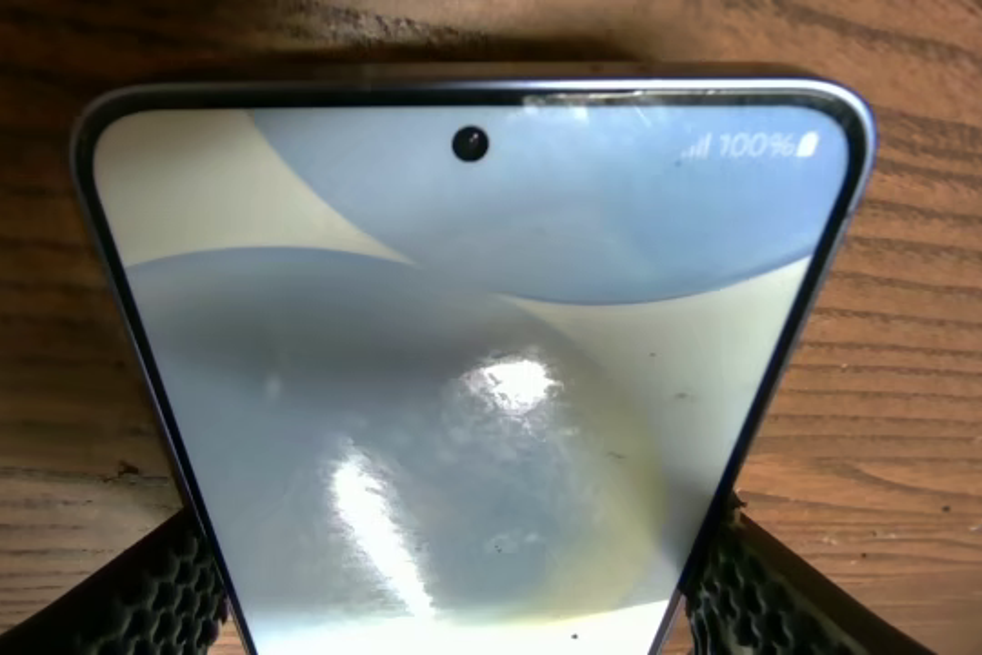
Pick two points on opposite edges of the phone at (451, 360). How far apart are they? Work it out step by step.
Real size ≈ 7.2 cm
Edges: (142, 360), (784, 360)
Size in the image = 784 - 142 = 642 px
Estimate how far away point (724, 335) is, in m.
0.065
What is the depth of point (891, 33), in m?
0.081
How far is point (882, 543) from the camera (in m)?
0.191
